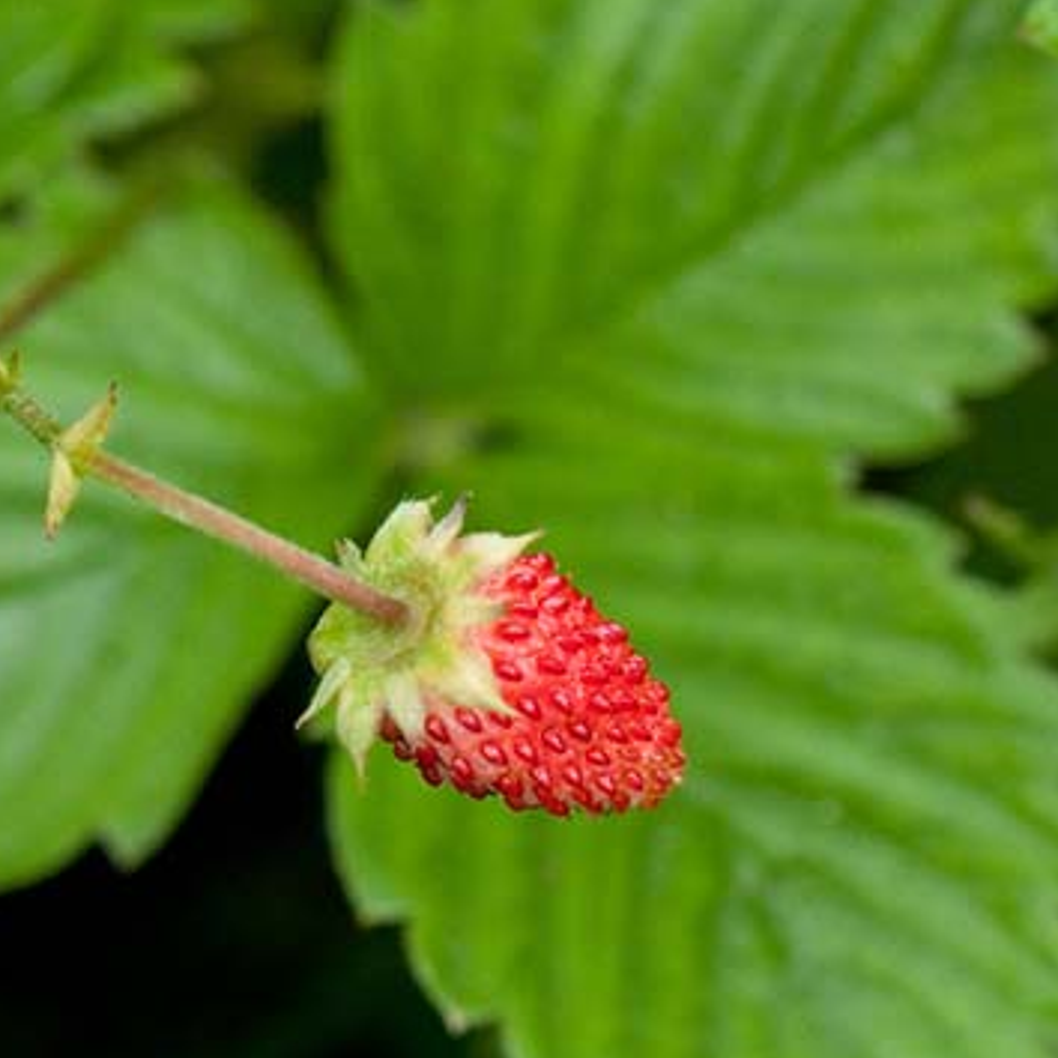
Camera-to-red strawberry fruit range? Use cm. No need to be exact. Answer: About 18 cm.
